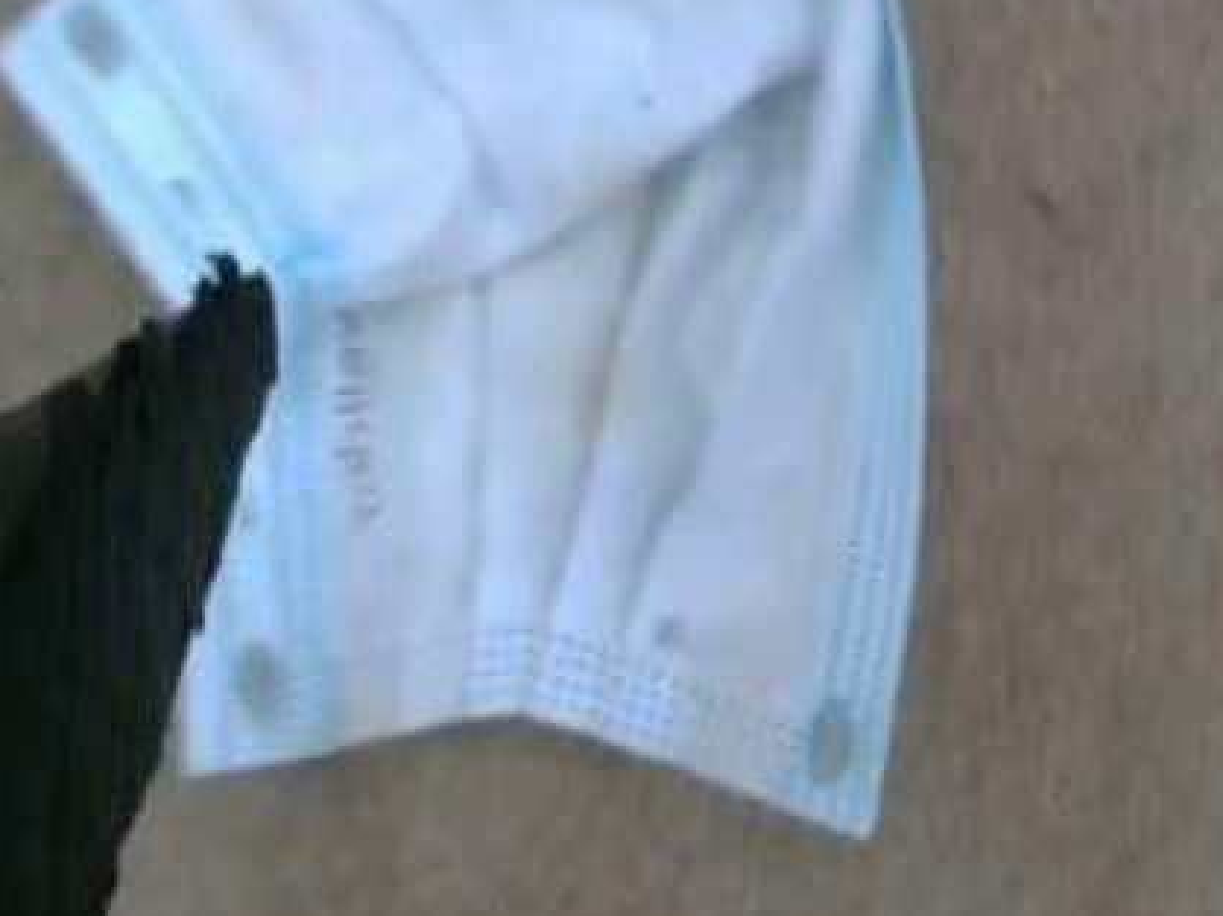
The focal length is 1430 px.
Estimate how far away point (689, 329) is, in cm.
19.0
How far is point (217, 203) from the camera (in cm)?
17.3
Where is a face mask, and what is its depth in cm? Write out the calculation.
Location: (513, 51)
Edges: (49, 135), (914, 158)
Size in the image = √((914 - 49)² + (158 - 135)²) = 865 px
Real size ≈ 10.8 cm
Depth = focal length × real size / size in the image = 1430 × 10.8 / 865 = 17.9 cm
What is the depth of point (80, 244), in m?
0.182
